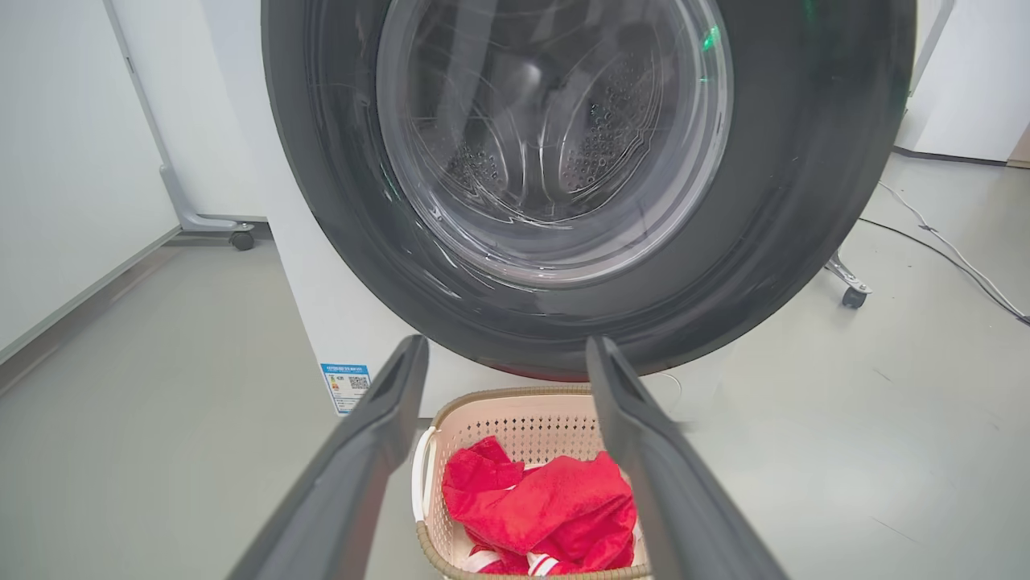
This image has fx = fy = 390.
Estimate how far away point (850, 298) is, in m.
0.94
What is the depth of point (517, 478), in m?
0.50
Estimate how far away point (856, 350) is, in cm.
79.9
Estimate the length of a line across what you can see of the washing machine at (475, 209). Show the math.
True size ≈ 52.5 cm
Edge pixels: (266, 209), (861, 209)
Apparent size = 861 - 266 = 595 px
